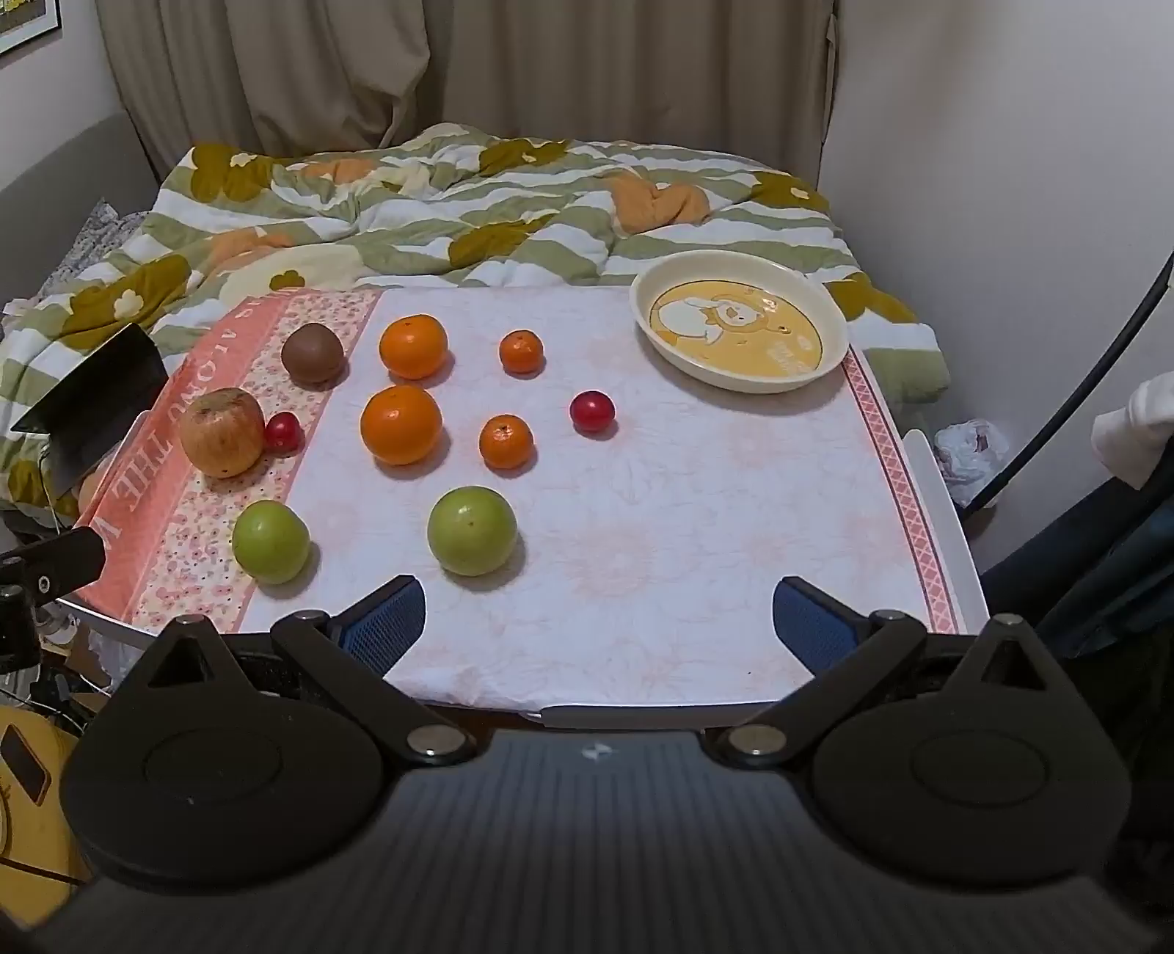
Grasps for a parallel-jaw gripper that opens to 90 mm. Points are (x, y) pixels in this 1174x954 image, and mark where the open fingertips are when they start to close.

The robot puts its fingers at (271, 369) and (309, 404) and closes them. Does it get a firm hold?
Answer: No

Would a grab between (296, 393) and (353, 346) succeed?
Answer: Yes

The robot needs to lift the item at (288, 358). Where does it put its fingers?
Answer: [[278, 383], [354, 349]]

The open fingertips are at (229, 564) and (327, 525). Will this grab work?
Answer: Yes

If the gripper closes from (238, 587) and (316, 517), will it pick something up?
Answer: Yes

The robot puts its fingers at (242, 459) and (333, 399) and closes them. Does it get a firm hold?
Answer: No

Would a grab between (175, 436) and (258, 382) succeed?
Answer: No

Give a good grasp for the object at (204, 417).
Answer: [[183, 467], [270, 406]]

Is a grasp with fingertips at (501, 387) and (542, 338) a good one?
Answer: Yes

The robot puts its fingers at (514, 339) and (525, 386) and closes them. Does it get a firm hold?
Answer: Yes

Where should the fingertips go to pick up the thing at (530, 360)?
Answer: [[486, 343], [566, 374]]

